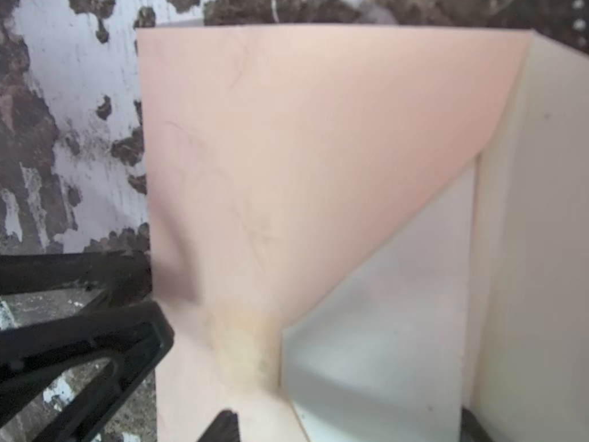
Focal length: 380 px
Which lies at a shorter distance from the camera: point (225, 298) or point (537, 252)?
Answer: I'd say point (537, 252).
What depth does the camera see point (295, 267) at?
Answer: Depth: 4.1 inches.
ok so point (208, 397) and point (205, 82), which one is further away from the camera in this shot
Answer: Point (208, 397) is the more distant one.
